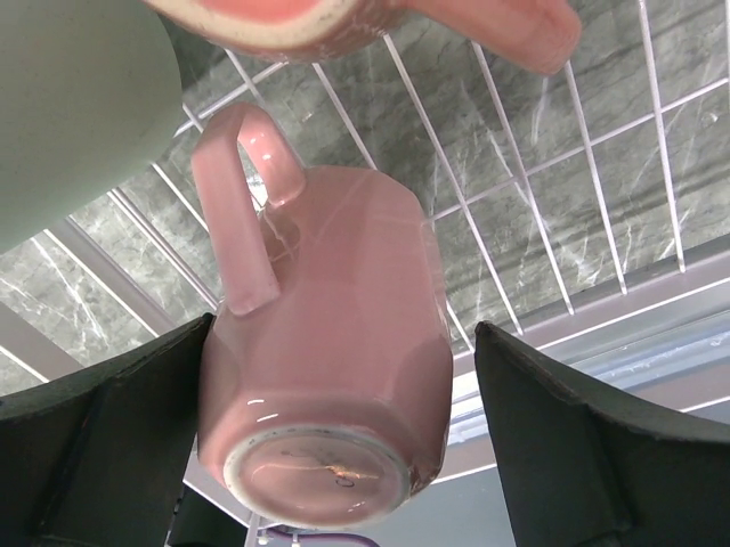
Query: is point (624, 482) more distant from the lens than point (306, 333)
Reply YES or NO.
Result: NO
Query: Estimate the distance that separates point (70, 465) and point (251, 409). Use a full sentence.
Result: A straight line from point (70, 465) to point (251, 409) would be 1.3 inches long.
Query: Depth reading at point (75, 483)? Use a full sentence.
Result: Measured from the camera, point (75, 483) is 3.0 inches away.
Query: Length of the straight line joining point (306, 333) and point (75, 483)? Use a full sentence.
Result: The 3D distance between point (306, 333) and point (75, 483) comes to 2.0 inches.
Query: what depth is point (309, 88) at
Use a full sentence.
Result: The distance from the camera to point (309, 88) is 8.2 inches.
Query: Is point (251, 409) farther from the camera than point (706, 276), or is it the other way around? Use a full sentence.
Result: Of point (251, 409) and point (706, 276), the camera is farther from point (706, 276).
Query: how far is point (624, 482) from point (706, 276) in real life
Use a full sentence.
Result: Measured point to point, point (706, 276) and point (624, 482) are 7.3 inches apart.
